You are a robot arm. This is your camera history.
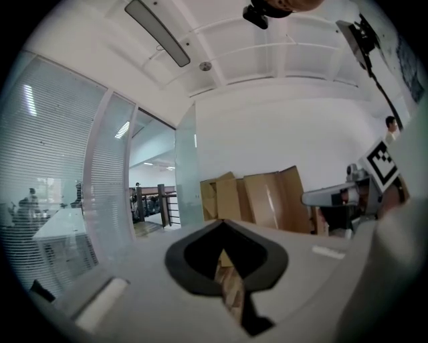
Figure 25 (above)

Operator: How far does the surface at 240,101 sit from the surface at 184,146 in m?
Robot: 1.45
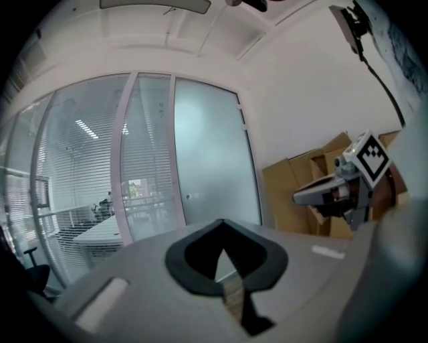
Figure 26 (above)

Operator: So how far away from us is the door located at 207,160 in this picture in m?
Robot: 0.88
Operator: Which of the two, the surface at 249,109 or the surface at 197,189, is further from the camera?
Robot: surface at 249,109
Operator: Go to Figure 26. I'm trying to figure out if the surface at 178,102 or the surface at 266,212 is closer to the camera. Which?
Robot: surface at 178,102
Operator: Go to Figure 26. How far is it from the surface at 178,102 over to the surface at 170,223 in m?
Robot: 1.04
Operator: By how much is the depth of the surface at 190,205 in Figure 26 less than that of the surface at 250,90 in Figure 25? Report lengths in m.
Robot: 1.00
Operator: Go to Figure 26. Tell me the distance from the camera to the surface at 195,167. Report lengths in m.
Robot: 0.82
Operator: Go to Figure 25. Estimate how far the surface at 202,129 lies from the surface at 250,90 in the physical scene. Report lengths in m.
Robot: 1.32
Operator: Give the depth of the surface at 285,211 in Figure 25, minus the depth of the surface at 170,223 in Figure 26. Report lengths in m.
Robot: 0.56
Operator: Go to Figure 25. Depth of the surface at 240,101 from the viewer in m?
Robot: 1.77
